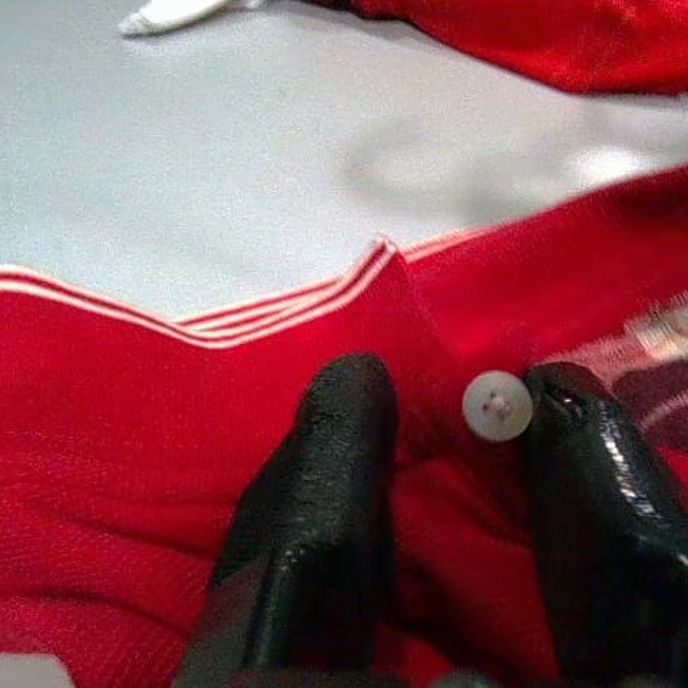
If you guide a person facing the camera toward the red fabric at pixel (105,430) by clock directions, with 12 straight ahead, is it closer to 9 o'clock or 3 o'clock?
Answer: 3 o'clock
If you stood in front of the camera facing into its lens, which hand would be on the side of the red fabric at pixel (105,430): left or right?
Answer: right
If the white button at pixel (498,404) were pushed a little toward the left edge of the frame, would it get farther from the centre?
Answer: no
